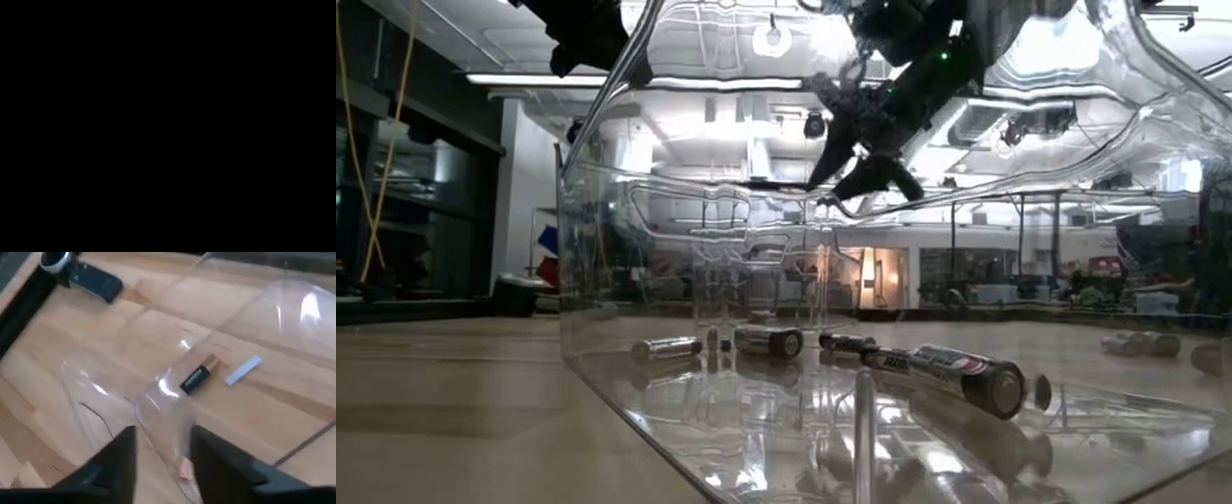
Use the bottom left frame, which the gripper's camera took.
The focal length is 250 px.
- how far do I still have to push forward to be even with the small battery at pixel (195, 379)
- About 6.3 inches, forward only.
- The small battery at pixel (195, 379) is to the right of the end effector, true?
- Yes
